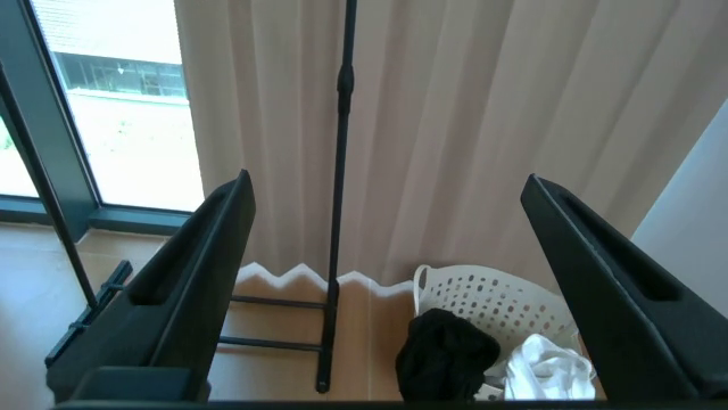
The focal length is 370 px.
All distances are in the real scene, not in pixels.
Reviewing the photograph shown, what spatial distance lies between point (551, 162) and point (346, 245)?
2.409 ft

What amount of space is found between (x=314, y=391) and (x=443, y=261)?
61.3cm

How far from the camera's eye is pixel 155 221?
148.6 cm

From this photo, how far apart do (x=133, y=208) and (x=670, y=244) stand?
1942mm

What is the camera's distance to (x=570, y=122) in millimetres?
1080

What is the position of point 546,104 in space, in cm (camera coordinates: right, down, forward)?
(52.7, -28.8, 105.3)

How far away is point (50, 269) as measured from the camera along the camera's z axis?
4.399ft

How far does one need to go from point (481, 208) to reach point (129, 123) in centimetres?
130.2

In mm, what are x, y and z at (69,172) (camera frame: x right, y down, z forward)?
(-1095, -123, 1372)

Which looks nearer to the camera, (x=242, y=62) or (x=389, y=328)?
(x=242, y=62)

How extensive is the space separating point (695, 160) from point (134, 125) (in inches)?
72.60

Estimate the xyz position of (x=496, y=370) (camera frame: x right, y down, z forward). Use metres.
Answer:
(0.317, 0.390, 0.870)

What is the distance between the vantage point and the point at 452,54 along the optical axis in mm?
998

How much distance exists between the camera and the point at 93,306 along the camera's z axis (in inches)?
46.75

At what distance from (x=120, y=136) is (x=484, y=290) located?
55.68 inches

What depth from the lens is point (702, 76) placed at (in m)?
1.000

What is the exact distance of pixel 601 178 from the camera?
1.177m

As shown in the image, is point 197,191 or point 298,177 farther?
point 197,191

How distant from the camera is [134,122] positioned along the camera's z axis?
1.349 m

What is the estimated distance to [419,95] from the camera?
1050 mm

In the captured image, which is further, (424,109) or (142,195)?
(142,195)
